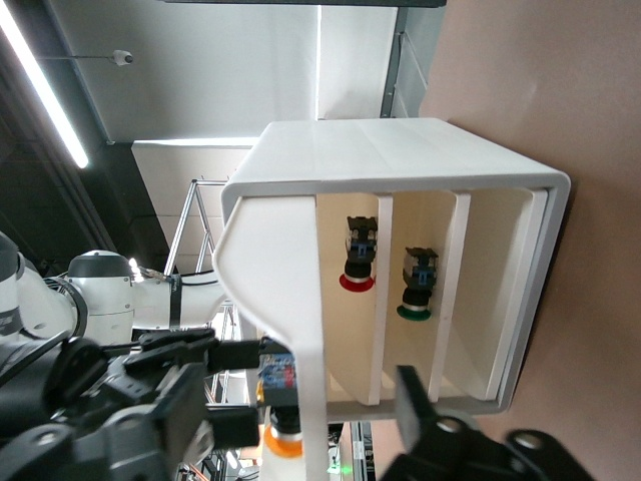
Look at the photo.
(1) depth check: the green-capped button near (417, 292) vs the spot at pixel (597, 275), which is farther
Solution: The green-capped button near (417, 292).
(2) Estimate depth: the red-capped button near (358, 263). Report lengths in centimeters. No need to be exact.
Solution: 42 centimeters.
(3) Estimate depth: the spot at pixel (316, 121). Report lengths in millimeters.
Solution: 611 millimeters.
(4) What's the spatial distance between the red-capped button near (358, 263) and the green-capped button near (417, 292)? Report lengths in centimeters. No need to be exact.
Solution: 8 centimeters.
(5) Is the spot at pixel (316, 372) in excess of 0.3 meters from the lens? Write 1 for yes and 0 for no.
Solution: 0
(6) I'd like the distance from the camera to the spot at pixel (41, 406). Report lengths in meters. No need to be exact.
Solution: 0.23 meters.
